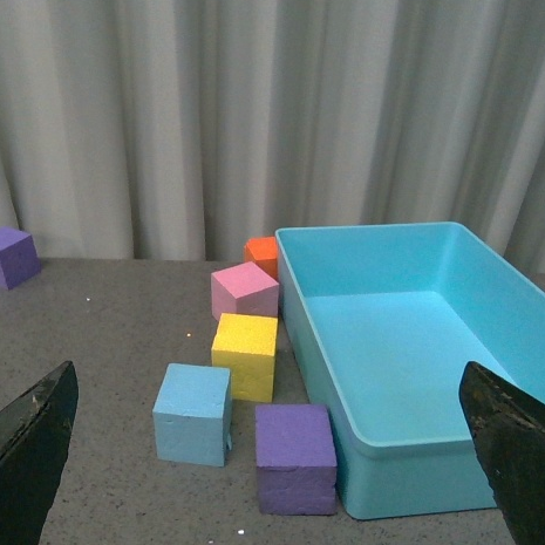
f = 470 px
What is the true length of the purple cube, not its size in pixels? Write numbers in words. Three inches.
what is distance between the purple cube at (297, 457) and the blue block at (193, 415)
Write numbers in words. Three inches.
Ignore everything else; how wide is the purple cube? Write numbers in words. Two inches.
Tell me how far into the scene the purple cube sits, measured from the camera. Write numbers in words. Thirteen inches.
